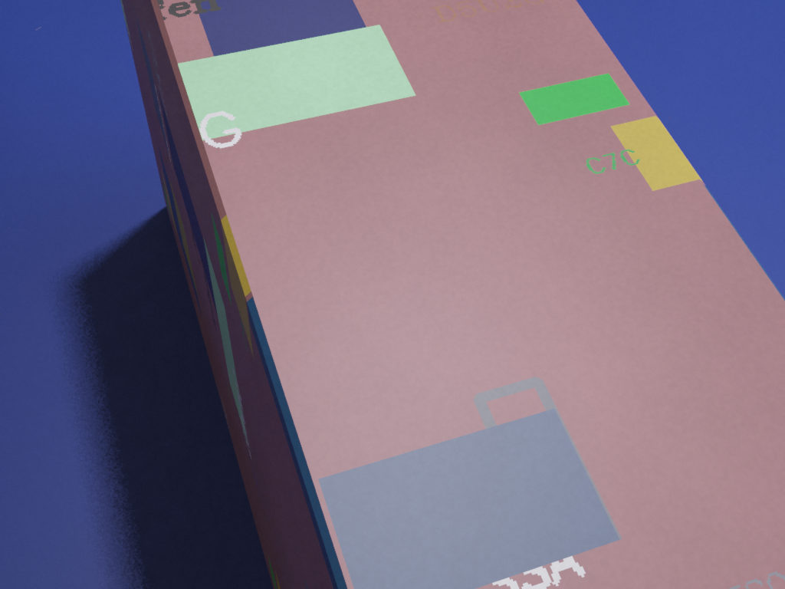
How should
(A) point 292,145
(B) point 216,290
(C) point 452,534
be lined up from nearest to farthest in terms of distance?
(C) point 452,534 < (A) point 292,145 < (B) point 216,290

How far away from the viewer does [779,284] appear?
333 millimetres

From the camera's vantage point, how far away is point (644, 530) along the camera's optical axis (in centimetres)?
9.9

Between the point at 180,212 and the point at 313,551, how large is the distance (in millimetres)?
140

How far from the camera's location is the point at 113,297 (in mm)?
318

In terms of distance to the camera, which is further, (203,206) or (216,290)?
(216,290)

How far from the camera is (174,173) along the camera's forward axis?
21.5 cm

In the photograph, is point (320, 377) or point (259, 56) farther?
point (259, 56)

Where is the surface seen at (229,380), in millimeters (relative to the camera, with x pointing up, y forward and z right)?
(-18, 206, -35)

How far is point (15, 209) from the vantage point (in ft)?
1.11

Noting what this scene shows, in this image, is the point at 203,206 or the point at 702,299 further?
the point at 203,206

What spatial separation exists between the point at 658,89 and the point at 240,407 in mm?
260

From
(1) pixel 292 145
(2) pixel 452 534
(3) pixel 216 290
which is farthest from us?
(3) pixel 216 290

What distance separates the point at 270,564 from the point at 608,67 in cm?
15.6

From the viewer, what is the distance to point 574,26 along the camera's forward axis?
14.5 centimetres

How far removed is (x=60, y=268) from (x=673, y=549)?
0.875ft

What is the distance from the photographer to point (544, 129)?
0.434ft

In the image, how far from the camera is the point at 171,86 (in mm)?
150

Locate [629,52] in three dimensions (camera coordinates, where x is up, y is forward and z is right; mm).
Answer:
(100, 400, 98)

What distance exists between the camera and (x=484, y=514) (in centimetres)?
10.0

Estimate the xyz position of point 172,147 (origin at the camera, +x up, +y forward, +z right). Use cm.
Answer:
(2.9, 19.2, -4.4)

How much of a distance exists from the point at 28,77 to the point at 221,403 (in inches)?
6.64

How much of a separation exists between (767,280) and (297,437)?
0.06m
